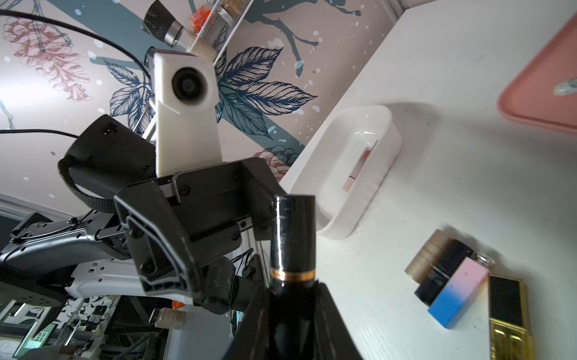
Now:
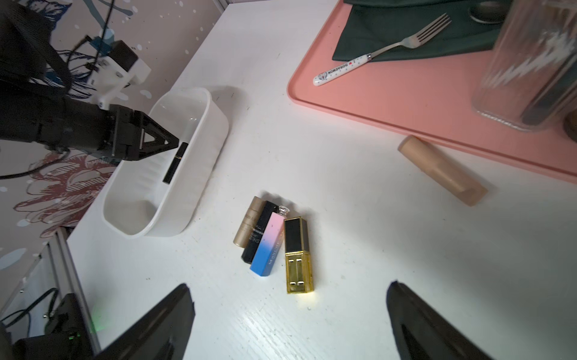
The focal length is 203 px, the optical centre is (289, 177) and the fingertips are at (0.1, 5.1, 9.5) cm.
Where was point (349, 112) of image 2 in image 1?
out of view
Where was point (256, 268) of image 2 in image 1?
[438, 316]
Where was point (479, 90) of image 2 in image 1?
out of view
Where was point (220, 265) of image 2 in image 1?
[382, 287]
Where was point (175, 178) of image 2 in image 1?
[348, 194]
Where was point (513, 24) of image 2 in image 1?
out of view
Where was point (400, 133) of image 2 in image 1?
out of view
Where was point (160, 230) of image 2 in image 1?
[329, 233]
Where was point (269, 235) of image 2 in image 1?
[460, 283]
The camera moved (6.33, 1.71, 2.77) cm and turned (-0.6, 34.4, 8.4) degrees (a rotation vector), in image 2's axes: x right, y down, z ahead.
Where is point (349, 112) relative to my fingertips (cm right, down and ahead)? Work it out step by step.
Match in image 1: out of view, so can't triangulate
Depth by eye ≈ 28.1 cm
Right of the camera ≈ 8.3 cm
Down from the camera ≈ -8.4 cm
From the fingertips = (right, down, depth) − fingertips = (8.3, -8.4, 28.1) − (0.1, 5.1, 9.5) = (8.2, -13.5, 18.6) cm
If I closed now, would that point be between the fingertips? no
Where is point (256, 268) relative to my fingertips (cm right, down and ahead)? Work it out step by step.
Match in image 1: (438, 316)
Lens distortion: small
Corrected for the turn = (438, 316) rotated by (0.6, -34.4, -8.4) degrees = (309, 274)
Disparity in x = 309 − 256 = 53 px
Pixels from centre = 309 − 289 = 20 px
Depth = (focal length × move right − pixels from centre × move ahead) ÷ disparity = (203 × 6.33 − 20 × 2.77) ÷ 53 = (1284.99 − 55.4) ÷ 53 = 1229.59 ÷ 53 = 23.2 cm
Right of the camera ≈ -3.7 cm
Down from the camera ≈ 9.8 cm
From the fingertips = (right, down, depth) − fingertips = (-3.7, 9.8, 23.2) − (0.1, 5.1, 9.5) = (-3.8, 4.7, 13.7) cm
If I closed now, would that point be between the fingertips? no
